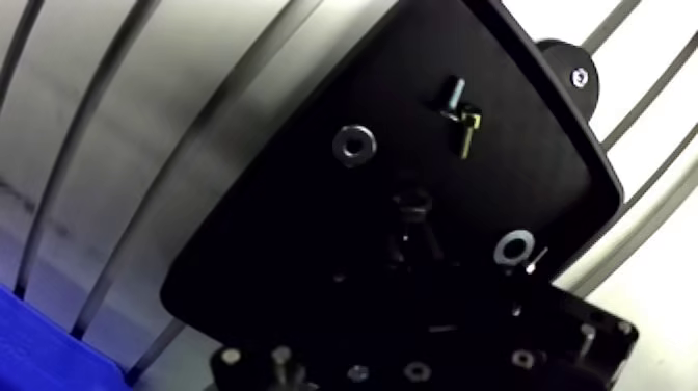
nearest pick (the larger bright washer @ (513, 248), the spot at pixel (608, 168)): the spot at pixel (608, 168)
nearest pick (the thin short pin @ (538, 259), the dark grey washer @ (353, 145)): the dark grey washer
nearest pick (the short silvery bolt @ (454, 97), the spot at pixel (520, 360)): the spot at pixel (520, 360)
nearest pick (the spot at pixel (346, 166), the spot at pixel (543, 361)): the spot at pixel (543, 361)
sensor-to-spot at pixel (402, 264) distance: 14.9 cm
the spot at pixel (470, 41) observed depth: 14.0 cm
the spot at pixel (481, 131) distance from lens: 15.9 cm
